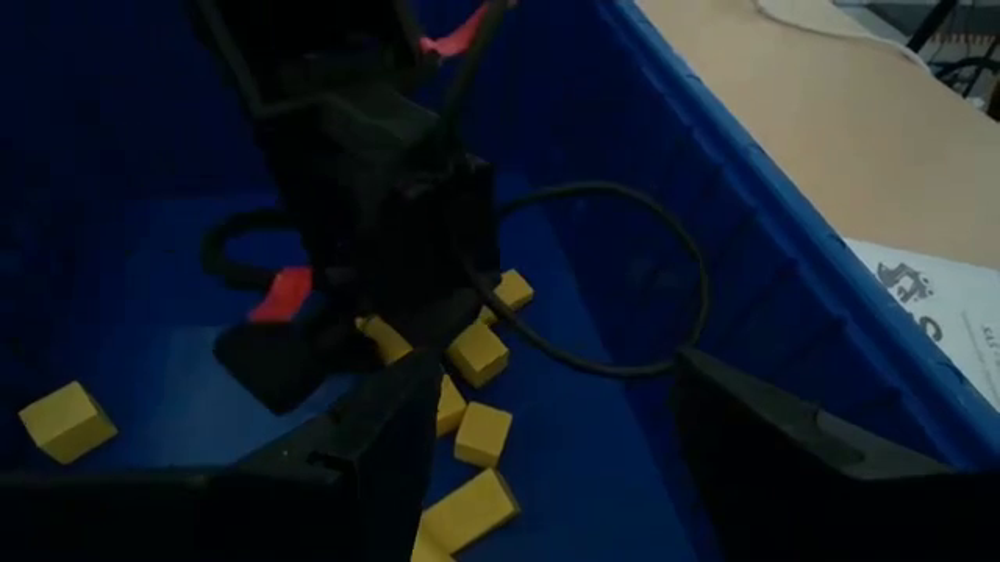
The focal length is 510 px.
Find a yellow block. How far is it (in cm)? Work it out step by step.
Pixel: (477, 508)
Edges: (454, 490), (484, 535)
Size in pixels = √((484 - 454)² + (535 - 490)²) = 54 px
Physical size ≈ 3.1 cm
Distance from the camera = focal length · physical size / size in pixels = 510 · 3.1 / 54 = 29.3 cm
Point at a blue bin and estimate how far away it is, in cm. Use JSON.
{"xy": [133, 164], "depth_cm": 41.5}
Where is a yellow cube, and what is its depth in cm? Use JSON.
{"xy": [516, 291], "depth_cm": 41.4}
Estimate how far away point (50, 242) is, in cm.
35.8
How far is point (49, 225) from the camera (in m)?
0.36
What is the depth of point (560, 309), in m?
0.43
